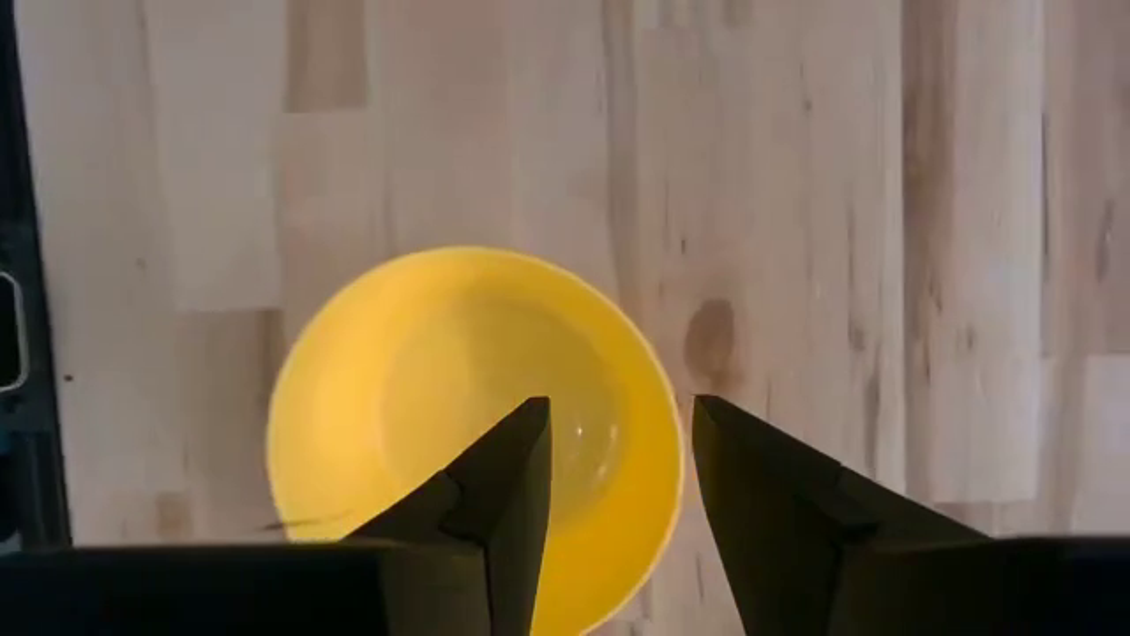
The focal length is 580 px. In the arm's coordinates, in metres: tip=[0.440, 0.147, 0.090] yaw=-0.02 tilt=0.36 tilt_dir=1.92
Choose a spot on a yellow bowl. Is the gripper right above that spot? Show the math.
Yellow bowl: pixel (424, 389)
Going straight down, the gripper lands at: (639, 378)
Error right in the picture: about -0.080 m
Error up in the picture: about -0.010 m
Picture right, in the arm's axes = (cos(yaw), sin(yaw)) = (cos(-0.02), sin(-0.02)) = (1.000, -0.020)
Picture up, in the arm's axes = (-sin(yaw), cos(yaw)) = (0.020, 1.000)
Move = error right * picture right + error up * picture up = -0.080 * (1.000, -0.020) + (-0.010) * (0.020, 1.000) = (-0.080, -0.008) m
Goal = tip + move = (0.440, 0.147) + (-0.080, -0.008) = (0.360, 0.139) m
Length of the move = sqrt((-0.080)^2 + (-0.008)^2) = 0.080 m
Lined up (within 0.02 m)? 0.080 >= 0.02, so no
